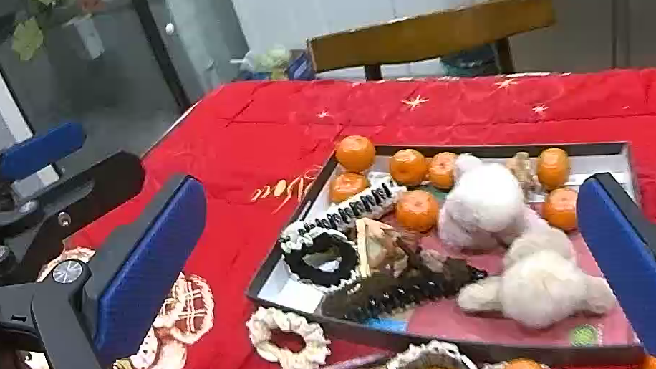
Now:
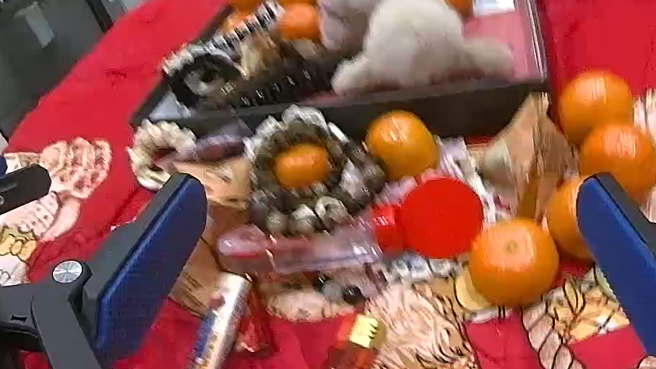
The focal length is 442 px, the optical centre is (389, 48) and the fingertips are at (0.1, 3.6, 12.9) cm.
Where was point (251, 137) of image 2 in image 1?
[391, 360]
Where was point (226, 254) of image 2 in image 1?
out of view
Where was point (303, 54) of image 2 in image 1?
[431, 267]
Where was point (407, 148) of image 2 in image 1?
out of view
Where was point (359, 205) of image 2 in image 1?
out of view
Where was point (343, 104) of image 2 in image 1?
[473, 335]
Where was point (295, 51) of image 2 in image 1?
[423, 262]
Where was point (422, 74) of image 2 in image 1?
[546, 323]
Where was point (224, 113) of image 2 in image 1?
[356, 319]
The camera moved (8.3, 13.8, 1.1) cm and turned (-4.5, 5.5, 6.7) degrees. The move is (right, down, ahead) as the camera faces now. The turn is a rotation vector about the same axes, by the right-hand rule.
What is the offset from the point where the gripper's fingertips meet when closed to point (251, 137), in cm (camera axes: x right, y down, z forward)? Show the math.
Same point in image 1: (391, 360)
Lens distortion: too large to triangulate
Depth ≈ 25.1 cm
Right of the camera ≈ -8.3 cm
Down from the camera ≈ 5.3 cm
Offset = (right, down, depth) - fingertips = (-8.3, 5.3, 25.1) - (0.1, 3.6, 12.9) = (-8.4, 1.7, 12.2) cm
Would closing now pinch that exact spot? no
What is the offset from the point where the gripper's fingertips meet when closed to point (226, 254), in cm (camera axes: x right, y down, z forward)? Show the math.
Same point in image 1: out of view, so can't triangulate
Depth ≈ 18.9 cm
Right of the camera ≈ -8.0 cm
Down from the camera ≈ 10.1 cm
Offset = (right, down, depth) - fingertips = (-8.0, 10.1, 18.9) - (0.1, 3.6, 12.9) = (-8.1, 6.5, 6.0) cm
Would closing now pinch that exact spot? no
